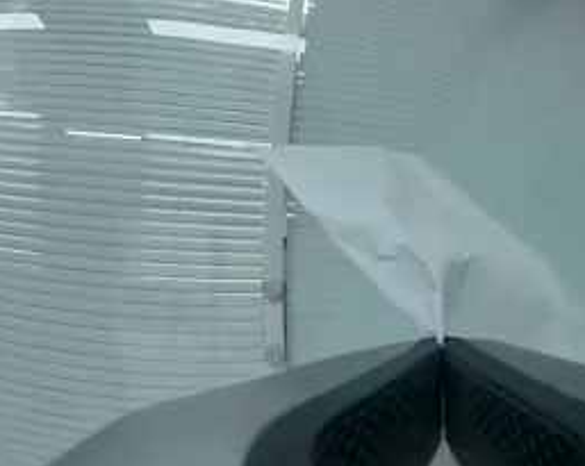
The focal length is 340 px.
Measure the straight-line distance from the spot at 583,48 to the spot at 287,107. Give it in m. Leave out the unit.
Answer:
1.00
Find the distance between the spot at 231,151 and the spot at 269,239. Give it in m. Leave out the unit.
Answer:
0.18
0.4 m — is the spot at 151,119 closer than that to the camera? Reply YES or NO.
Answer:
NO
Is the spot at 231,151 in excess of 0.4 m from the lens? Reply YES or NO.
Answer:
YES
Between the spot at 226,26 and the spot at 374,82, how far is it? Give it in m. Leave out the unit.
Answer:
0.33
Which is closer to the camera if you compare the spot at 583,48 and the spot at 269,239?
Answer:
spot at 269,239
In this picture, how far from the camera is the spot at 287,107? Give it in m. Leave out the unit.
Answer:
0.67
